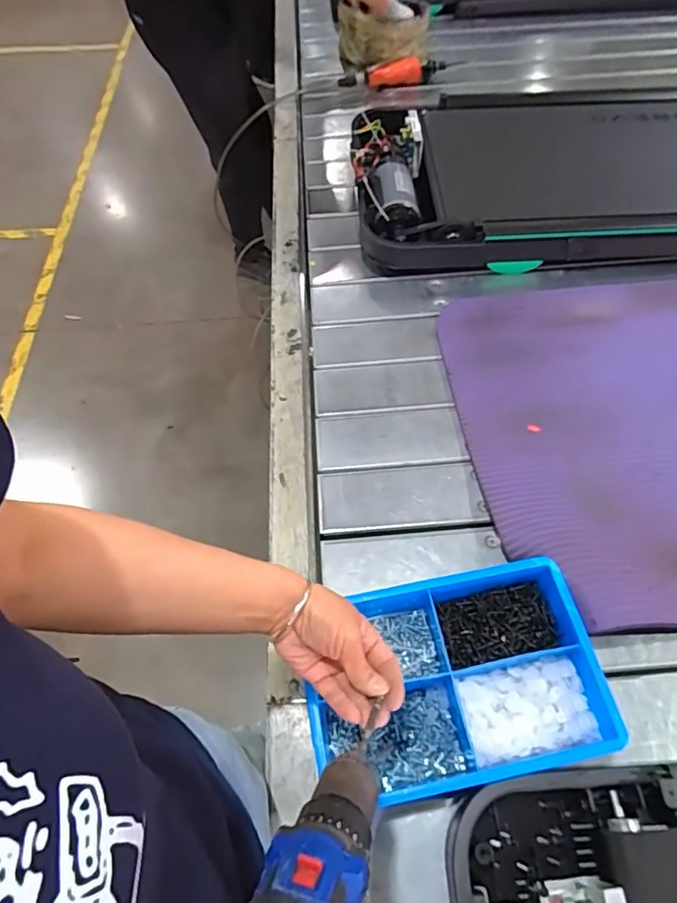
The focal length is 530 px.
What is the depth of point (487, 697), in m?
0.549
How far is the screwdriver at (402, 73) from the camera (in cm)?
134.9
